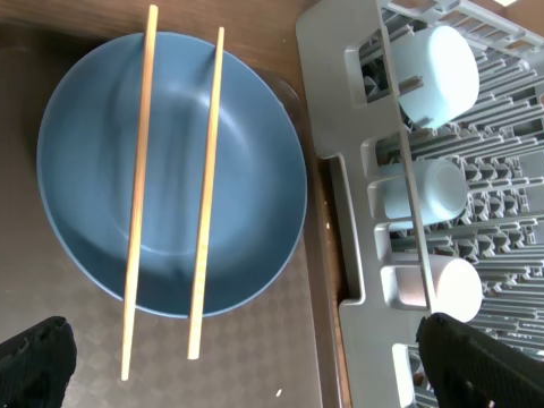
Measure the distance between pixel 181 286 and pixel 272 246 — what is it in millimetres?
80

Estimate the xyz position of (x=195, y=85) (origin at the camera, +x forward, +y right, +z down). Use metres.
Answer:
(0.302, -0.064, -0.099)

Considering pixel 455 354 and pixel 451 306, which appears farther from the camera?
pixel 451 306

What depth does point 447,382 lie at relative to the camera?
0.290ft

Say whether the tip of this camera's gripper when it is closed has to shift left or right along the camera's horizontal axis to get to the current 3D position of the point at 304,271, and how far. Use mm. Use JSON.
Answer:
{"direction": "right", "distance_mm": 39}

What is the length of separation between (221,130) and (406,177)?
16.6 centimetres

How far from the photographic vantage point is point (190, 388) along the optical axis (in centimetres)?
27.9

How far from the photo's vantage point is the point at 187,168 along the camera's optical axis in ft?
0.997

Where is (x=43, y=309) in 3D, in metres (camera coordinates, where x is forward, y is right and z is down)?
(0.227, -0.148, 0.069)

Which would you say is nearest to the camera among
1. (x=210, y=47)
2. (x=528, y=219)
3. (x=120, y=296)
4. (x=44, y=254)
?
(x=120, y=296)

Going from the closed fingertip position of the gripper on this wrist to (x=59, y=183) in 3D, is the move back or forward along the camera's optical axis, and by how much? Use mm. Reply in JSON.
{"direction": "forward", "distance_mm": 128}

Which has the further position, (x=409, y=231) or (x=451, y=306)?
(x=409, y=231)

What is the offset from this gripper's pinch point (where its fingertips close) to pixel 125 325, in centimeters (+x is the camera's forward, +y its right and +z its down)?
(11.0, -7.6, 3.6)

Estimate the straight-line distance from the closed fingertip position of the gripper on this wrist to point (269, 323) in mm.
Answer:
247

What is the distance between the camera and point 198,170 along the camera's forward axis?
310 mm

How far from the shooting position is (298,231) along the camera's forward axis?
0.994ft

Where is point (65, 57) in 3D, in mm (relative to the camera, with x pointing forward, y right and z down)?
(258, -152, -108)

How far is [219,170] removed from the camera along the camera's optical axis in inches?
12.69

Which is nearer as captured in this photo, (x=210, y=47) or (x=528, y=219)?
(x=210, y=47)

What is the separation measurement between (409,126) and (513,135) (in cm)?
31.2

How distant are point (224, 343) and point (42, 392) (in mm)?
235

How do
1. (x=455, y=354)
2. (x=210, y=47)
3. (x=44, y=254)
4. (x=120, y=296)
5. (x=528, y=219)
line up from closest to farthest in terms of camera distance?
(x=455, y=354) → (x=120, y=296) → (x=44, y=254) → (x=210, y=47) → (x=528, y=219)

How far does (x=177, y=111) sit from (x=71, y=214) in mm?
123

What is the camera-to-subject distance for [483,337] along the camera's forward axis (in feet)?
0.263

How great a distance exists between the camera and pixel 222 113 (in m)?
0.321

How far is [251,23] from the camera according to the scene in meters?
0.377
